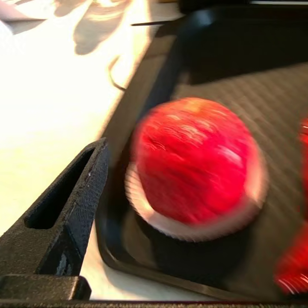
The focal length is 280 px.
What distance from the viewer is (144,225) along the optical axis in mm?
231

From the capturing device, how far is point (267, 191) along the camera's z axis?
0.699 ft

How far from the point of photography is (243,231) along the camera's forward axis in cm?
20.6

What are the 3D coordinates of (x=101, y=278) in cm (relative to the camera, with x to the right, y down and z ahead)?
(-4.0, 9.5, 21.8)

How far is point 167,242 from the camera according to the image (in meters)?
0.219

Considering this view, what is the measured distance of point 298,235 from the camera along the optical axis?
0.638 ft

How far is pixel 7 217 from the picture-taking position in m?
0.275

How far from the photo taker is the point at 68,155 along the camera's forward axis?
0.299 metres

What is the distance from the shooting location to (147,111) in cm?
28.6

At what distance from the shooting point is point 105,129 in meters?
0.281
